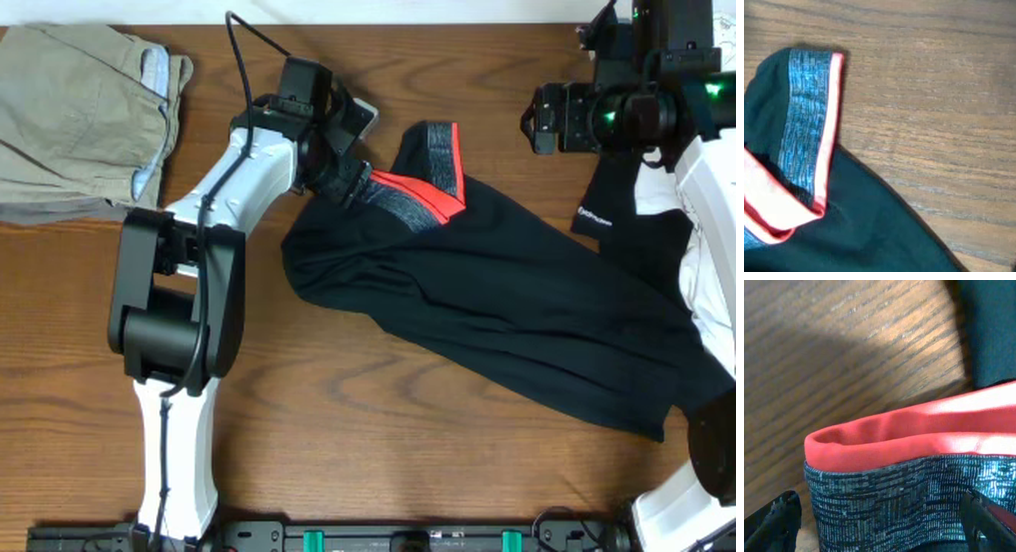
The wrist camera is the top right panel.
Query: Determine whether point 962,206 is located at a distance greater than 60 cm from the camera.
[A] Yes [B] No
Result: B
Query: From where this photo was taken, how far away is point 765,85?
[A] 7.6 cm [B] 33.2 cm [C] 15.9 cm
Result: B
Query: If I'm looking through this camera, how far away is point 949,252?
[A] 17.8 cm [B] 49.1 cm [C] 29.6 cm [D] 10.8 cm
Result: C
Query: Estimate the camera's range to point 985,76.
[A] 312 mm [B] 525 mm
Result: A
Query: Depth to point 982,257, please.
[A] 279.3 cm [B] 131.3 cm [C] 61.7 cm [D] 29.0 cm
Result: D
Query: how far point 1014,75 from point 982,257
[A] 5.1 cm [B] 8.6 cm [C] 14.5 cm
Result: C
